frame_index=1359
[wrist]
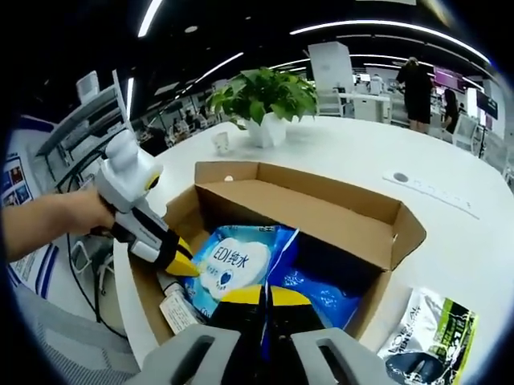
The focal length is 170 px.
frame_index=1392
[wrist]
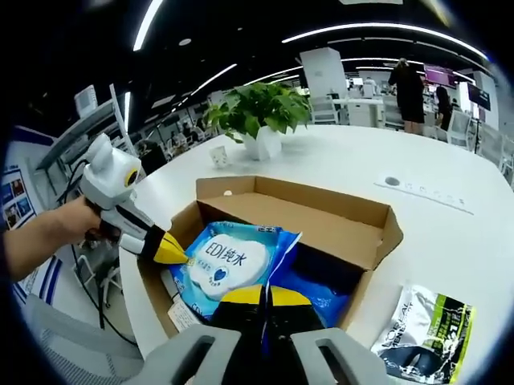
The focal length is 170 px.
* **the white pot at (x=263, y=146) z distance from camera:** 592 millimetres.
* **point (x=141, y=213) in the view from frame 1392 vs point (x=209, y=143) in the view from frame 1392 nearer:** Point (x=141, y=213) in the view from frame 1392.
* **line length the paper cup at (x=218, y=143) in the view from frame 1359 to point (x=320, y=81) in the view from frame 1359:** 5141 millimetres.
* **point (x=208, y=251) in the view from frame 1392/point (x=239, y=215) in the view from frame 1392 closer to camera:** Point (x=208, y=251) in the view from frame 1392.
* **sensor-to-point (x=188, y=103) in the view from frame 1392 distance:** 4908 millimetres.
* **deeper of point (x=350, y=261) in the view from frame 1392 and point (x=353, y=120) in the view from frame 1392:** Point (x=353, y=120) in the view from frame 1392.
